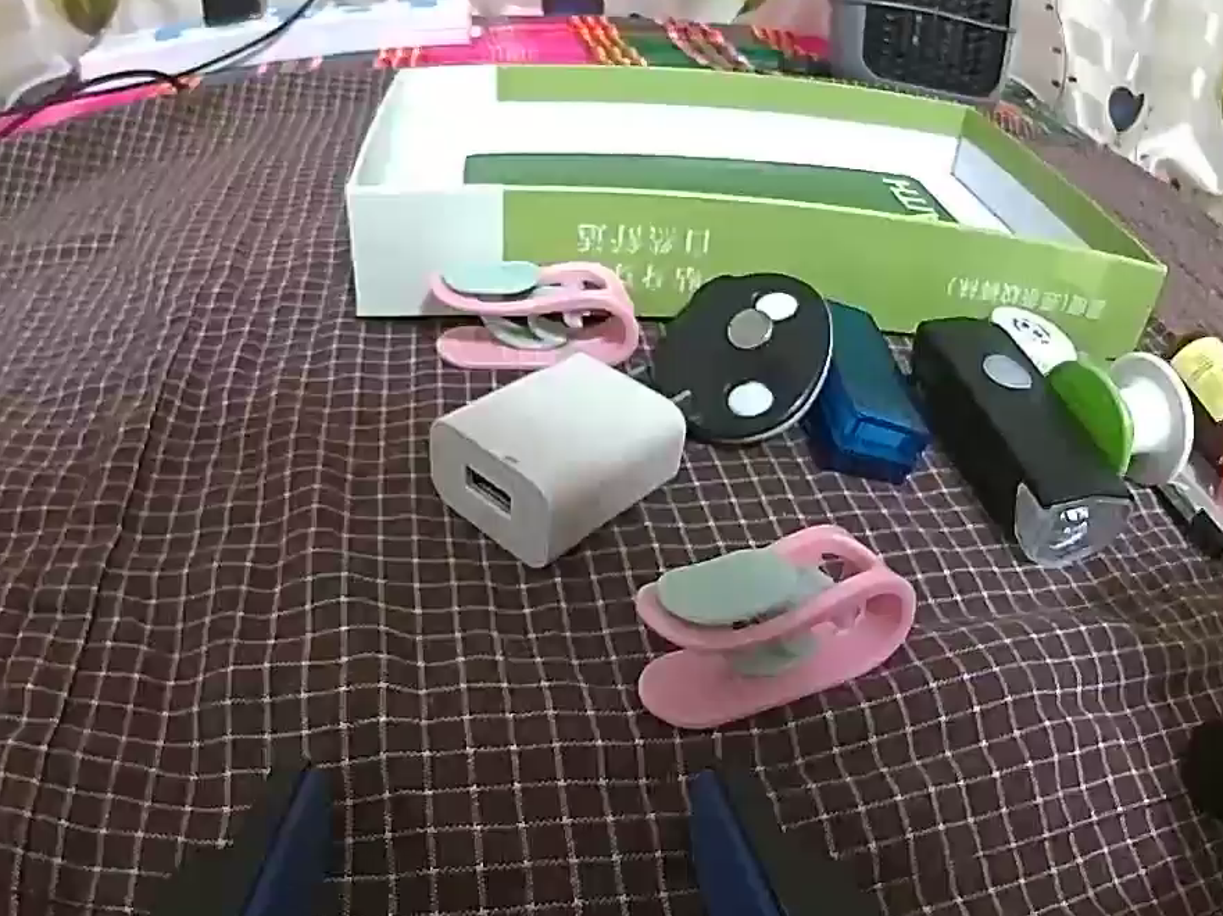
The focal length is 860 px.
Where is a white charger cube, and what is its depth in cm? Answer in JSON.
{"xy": [554, 458], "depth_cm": 15.0}
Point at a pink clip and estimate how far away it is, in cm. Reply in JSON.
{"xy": [769, 625], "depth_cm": 12.1}
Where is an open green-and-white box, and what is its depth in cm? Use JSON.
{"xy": [735, 254], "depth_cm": 19.8}
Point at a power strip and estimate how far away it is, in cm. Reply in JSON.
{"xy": [301, 42], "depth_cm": 44.6}
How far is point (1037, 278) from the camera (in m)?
0.20
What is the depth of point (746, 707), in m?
0.13
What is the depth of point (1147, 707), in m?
0.13
